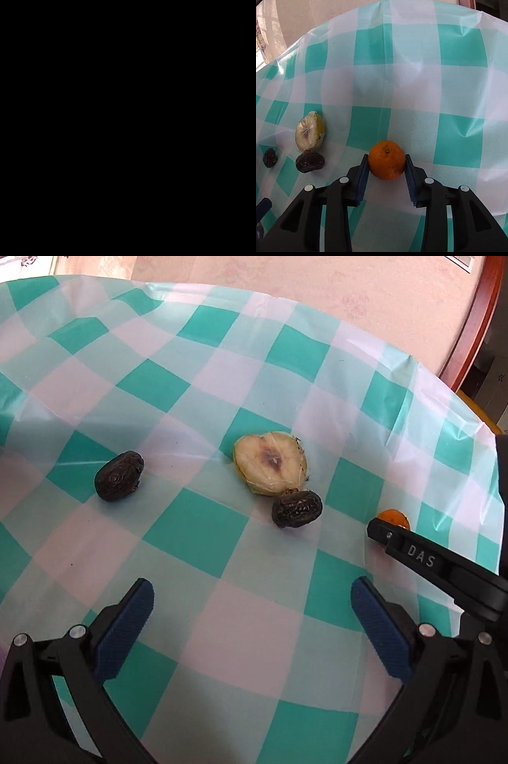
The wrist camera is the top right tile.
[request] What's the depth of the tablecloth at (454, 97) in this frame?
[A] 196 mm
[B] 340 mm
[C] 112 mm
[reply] [C]
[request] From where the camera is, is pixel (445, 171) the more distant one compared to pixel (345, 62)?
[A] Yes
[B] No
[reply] [B]
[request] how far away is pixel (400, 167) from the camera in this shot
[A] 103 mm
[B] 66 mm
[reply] [A]
